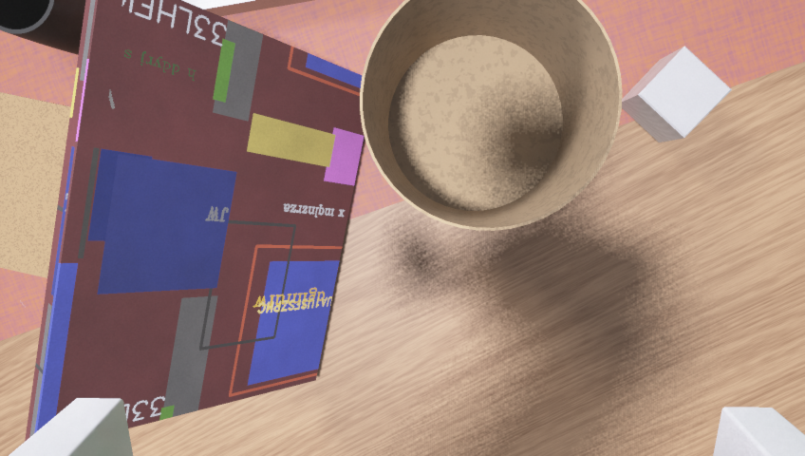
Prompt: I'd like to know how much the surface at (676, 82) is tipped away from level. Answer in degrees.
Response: 0

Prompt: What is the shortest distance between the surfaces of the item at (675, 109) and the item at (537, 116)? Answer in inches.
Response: 1.1

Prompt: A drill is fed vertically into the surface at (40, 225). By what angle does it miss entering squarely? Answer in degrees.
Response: 0

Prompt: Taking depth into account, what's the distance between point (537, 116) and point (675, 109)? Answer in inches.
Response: 2.6

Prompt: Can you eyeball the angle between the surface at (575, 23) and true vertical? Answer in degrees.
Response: 2

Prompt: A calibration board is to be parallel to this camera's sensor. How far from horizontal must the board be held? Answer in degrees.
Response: 6

